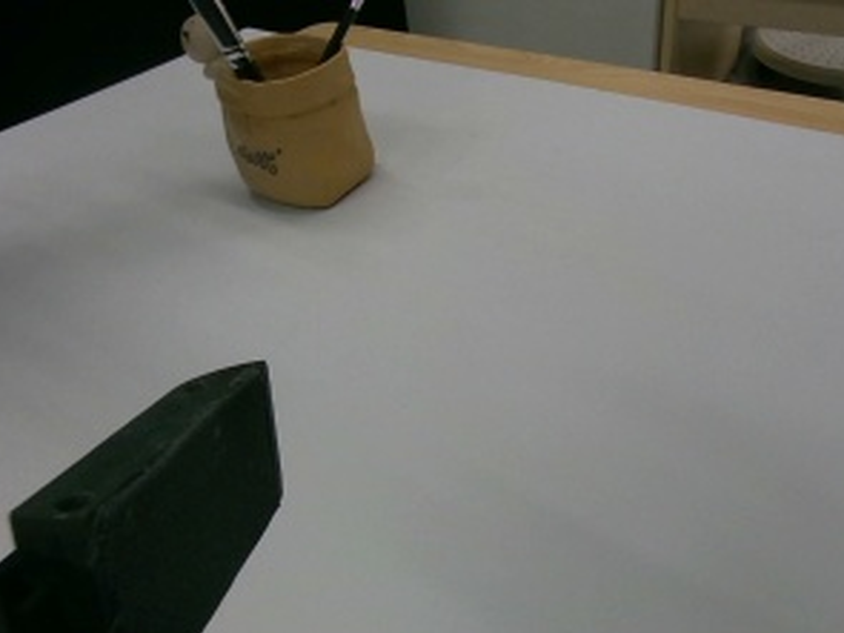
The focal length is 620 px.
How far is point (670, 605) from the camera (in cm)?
18.8
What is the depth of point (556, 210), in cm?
34.7
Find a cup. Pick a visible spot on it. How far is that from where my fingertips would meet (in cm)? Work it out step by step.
Where the fingertips would meet: pixel (562, 379), depth: about 11.2 cm
Cup: pixel (298, 136), depth: about 33.7 cm
Forward = object depth - fingertip depth = 33.7 - 11.2 = 22.5 cm
Right of the fingertips: about -12.5 cm
Down from the fingertips: about -11.9 cm
Straight-line distance = sqrt(forward^2 + right^2 + down^2) = sqrt(22.5^2 + (-12.5)^2 + (-11.9)^2) = 28.4 cm
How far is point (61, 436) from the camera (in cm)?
25.6
